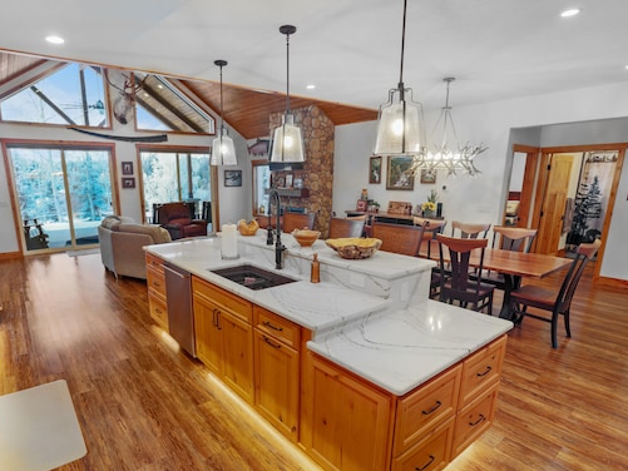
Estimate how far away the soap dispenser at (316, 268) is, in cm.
258.4
